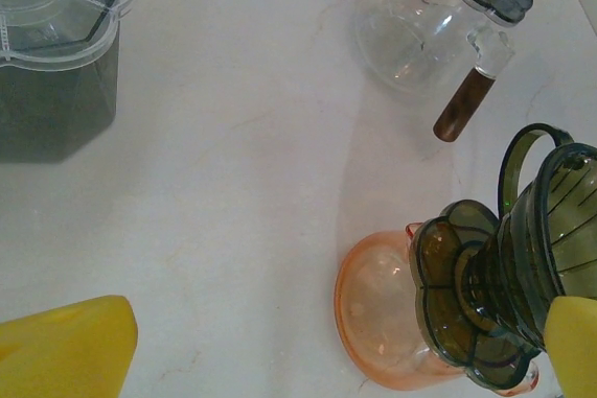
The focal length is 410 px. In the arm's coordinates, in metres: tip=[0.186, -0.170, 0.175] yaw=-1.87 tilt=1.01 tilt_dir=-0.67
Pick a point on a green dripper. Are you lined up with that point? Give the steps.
Green dripper: at (569, 249)
Where the gripper would land if lowered straight down: (188, 347)
Gap right in the picture ≈ 0.155 m
Gap up in the picture ≈ 0.043 m
Picture right, in the arm's axes = (cos(yaw), sin(yaw)) = (cos(-1.87), sin(-1.87)) = (-0.295, -0.956)
Picture up, in the arm's axes = (-sin(yaw), cos(yaw)) = (0.956, -0.295)
Move = gap right × picture right + gap up × picture up = 0.155 × (-0.295, -0.956) + 0.043 × (0.956, -0.295) = (-0.005, -0.161) m
New position = tip + move = (0.186, -0.170) + (-0.005, -0.161) = (0.181, -0.331) m
Length of the move = √((-0.005)² + (-0.161)²) = 0.161 m
Lined up (within 0.02 m)? 0.161 ≥ 0.02, so no
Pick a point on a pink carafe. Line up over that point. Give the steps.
Pink carafe: at (381, 317)
Where the gripper would land if lowered straight down: (188, 347)
Gap right in the picture ≈ 0.124 m
Gap up in the picture ≈ 0.022 m
Picture right, in the arm's axes = (cos(yaw), sin(yaw)) = (cos(-1.87), sin(-1.87)) = (-0.295, -0.956)
Picture up, in the arm's axes = (-sin(yaw), cos(yaw)) = (0.956, -0.295)
Move = gap right × picture right + gap up × picture up = 0.124 × (-0.295, -0.956) + 0.022 × (0.956, -0.295) = (-0.016, -0.125) m
New position = tip + move = (0.186, -0.170) + (-0.016, -0.125) = (0.170, -0.295) m
Length of the move = √((-0.016)² + (-0.125)²) = 0.126 m
Lined up before the move (within 0.02 m)? 0.126 ≥ 0.02, so no
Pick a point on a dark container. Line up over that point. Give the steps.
Dark container: at (64, 111)
Where the gripper would land if lowered straight down: (188, 347)
Gap right in the picture ≈ -0.081 m
Gap up in the picture ≈ 0.095 m
Picture right, in the arm's axes = (cos(yaw), sin(yaw)) = (cos(-1.87), sin(-1.87)) = (-0.295, -0.956)
Picture up, in the arm's axes = (-sin(yaw), cos(yaw)) = (0.956, -0.295)
Move = gap right × picture right + gap up × picture up = -0.081 × (-0.295, -0.956) + 0.095 × (0.956, -0.295) = (0.115, 0.049) m
New position = tip + move = (0.186, -0.170) + (0.115, 0.049) = (0.301, -0.121) m
Length of the move = √(0.115² + 0.049²) = 0.125 m
Lined up before the move (within 0.02 m)? 0.125 ≥ 0.02, so no
